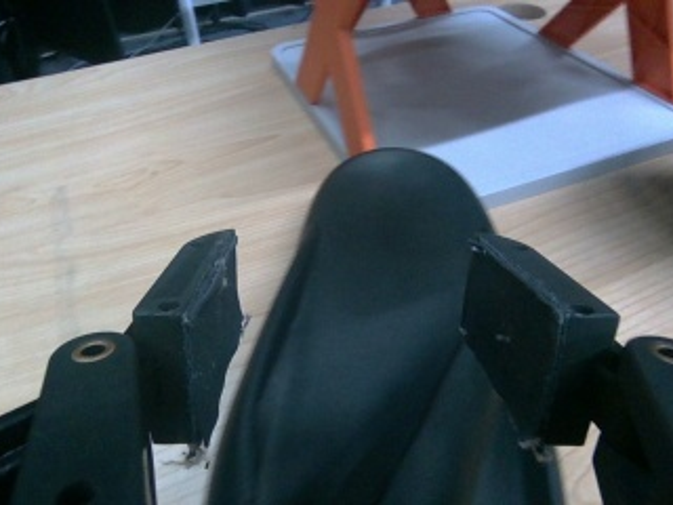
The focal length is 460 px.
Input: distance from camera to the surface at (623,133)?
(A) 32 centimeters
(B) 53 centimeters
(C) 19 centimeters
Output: (A) 32 centimeters
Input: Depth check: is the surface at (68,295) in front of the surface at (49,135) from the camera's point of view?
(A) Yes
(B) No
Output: (A) Yes
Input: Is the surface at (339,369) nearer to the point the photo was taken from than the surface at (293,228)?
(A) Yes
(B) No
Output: (A) Yes
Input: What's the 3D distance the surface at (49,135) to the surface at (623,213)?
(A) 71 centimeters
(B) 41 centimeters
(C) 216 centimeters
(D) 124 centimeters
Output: (B) 41 centimeters
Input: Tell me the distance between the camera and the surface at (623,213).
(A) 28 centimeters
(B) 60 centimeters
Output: (A) 28 centimeters
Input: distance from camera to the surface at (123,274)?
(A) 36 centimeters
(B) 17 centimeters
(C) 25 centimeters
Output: (C) 25 centimeters
